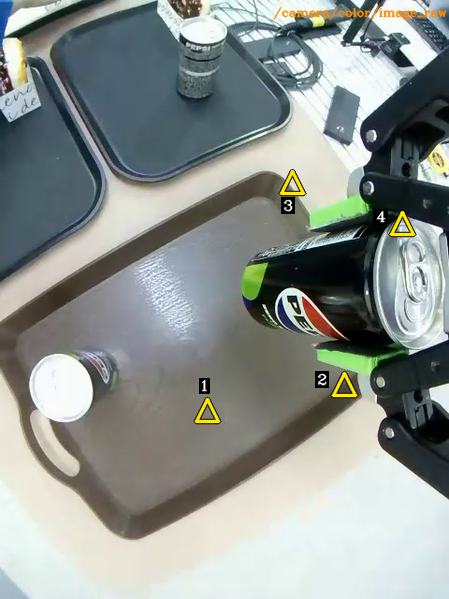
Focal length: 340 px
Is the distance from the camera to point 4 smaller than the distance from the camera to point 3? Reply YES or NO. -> YES
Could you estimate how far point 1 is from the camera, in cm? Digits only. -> 36.1
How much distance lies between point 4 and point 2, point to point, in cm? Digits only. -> 32.6
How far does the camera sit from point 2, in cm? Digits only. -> 39.3
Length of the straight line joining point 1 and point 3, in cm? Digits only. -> 29.7
